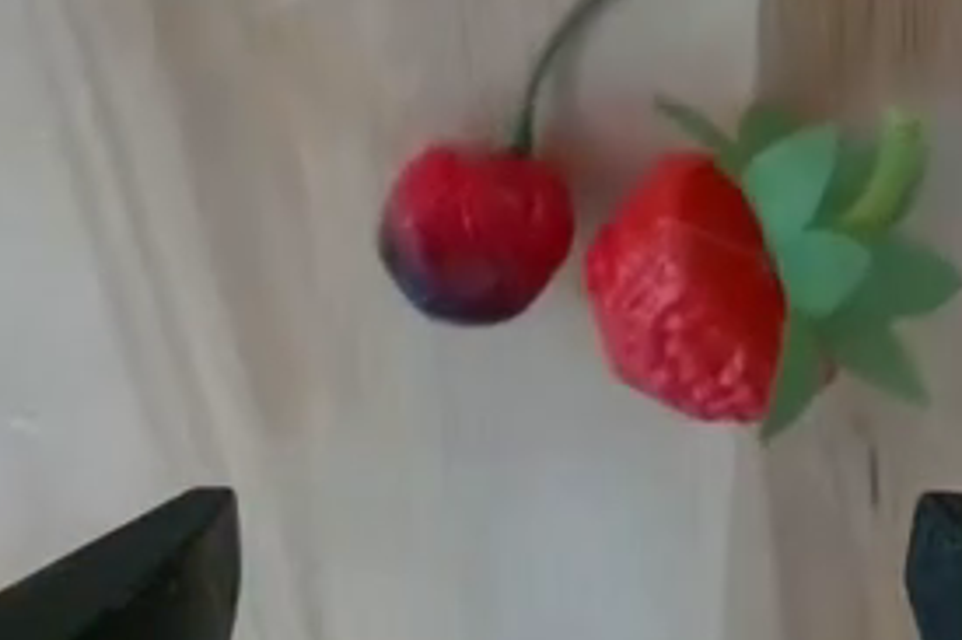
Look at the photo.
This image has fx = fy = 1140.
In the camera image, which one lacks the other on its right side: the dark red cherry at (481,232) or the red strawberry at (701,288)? the red strawberry
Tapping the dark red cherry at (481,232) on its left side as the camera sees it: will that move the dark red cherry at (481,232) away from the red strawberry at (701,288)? no
